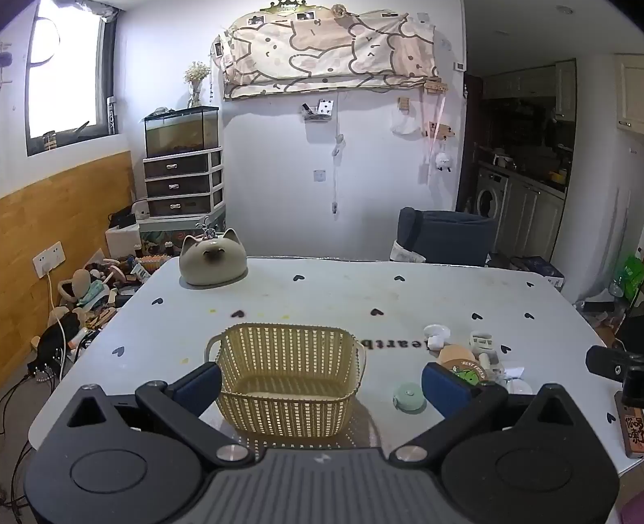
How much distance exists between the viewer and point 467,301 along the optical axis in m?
0.689

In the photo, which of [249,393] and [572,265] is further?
[572,265]

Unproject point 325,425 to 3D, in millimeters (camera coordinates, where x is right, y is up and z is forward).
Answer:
(4, -200, 336)

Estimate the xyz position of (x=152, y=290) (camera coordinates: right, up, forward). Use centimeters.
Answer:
(-44.5, -6.6, 70.8)

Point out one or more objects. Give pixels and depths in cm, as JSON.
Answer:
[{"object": "white table", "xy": [323, 290], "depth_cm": 72.1}]

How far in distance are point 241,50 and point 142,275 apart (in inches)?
43.94

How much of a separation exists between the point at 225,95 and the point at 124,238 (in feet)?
2.711

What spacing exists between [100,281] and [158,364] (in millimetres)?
817

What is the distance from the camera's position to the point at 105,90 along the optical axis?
3.761 ft

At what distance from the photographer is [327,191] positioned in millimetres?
1464

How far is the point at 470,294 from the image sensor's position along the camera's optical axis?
715 millimetres

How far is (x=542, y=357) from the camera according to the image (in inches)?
19.22

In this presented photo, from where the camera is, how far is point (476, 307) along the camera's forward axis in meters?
0.661

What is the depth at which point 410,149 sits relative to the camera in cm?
134.4

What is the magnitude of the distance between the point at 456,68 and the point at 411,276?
43.68 inches

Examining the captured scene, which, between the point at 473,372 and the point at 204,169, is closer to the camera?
the point at 473,372

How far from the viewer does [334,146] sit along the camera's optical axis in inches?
53.76

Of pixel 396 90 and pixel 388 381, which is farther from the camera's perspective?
pixel 396 90
